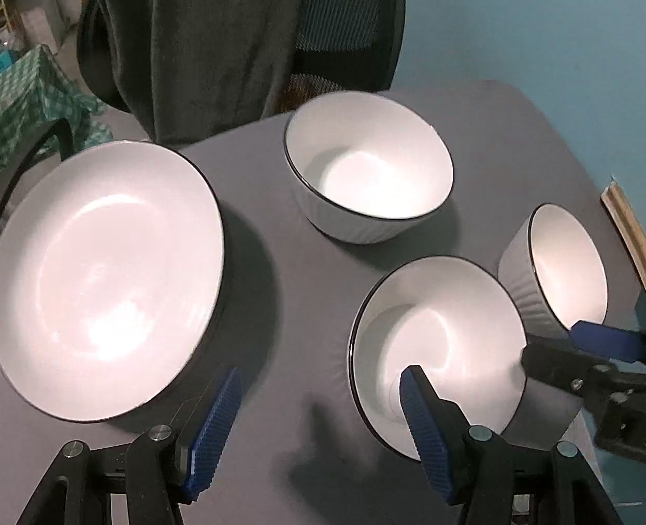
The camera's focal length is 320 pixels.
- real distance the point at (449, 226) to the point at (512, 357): 5 in
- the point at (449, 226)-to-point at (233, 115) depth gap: 6 in
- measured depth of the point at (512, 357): 7 in
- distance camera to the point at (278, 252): 8 in
